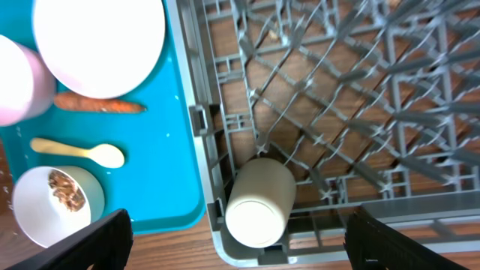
Query: If this image were mirrored top-to-bottom, would the spoon near column 103, row 154 then be to the right or left of the cup near column 264, row 191?
Result: Left
Query: If a robot asked for the leftmost of the spoon near column 103, row 154 and the cup near column 264, row 191 picked the spoon near column 103, row 154, did it make a mistake?
Result: No
